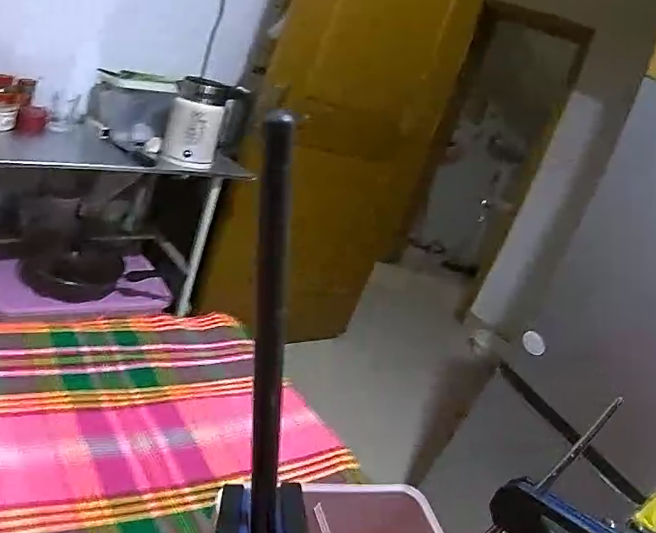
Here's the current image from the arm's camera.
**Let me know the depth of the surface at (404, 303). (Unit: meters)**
Looks like 3.08 m.

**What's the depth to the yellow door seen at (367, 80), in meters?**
It's roughly 1.71 m from the lens.

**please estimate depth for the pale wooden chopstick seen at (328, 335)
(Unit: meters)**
I can't find the pale wooden chopstick in this picture.

